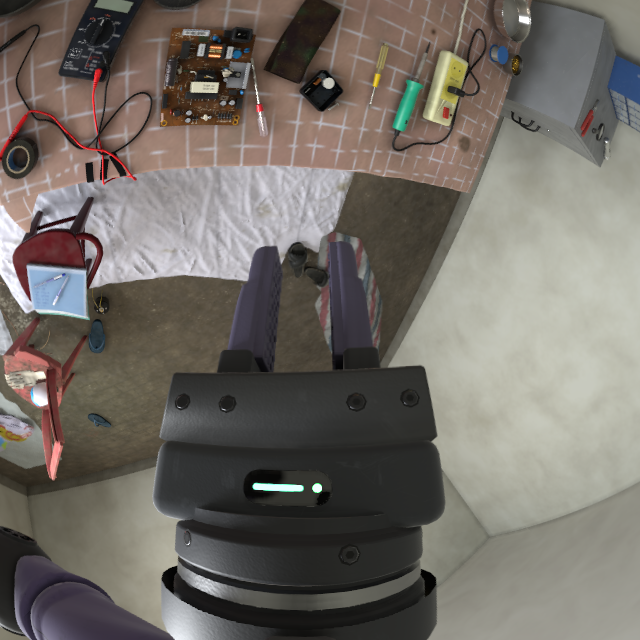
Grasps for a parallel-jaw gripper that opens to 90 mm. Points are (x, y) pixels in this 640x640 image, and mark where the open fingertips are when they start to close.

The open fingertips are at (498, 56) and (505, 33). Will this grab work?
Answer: No

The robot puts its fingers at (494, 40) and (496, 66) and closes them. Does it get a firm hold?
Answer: Yes

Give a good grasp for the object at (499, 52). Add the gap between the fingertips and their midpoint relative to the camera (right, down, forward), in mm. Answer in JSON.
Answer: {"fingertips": [[495, 65], [496, 41]], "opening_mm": 70, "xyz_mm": [430, -651, 400]}

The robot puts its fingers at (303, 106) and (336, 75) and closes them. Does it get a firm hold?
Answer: Yes

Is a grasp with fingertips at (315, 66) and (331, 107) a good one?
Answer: Yes

